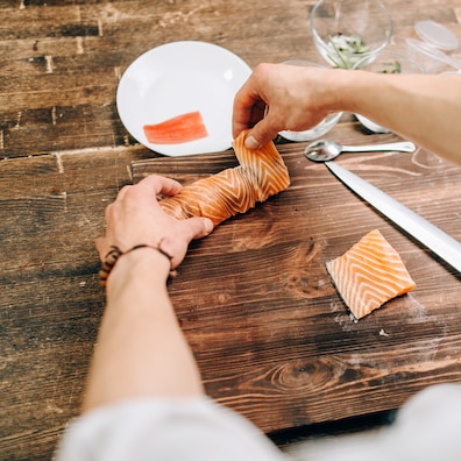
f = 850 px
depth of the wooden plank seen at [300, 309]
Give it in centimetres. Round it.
102 centimeters

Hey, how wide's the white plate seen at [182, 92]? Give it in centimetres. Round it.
19 centimeters

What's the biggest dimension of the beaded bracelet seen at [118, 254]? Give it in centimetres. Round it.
8 centimeters

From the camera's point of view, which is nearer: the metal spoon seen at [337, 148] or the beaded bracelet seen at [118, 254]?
the beaded bracelet

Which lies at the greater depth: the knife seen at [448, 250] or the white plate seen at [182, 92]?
the white plate

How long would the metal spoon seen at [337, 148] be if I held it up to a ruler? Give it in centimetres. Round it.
15 centimeters

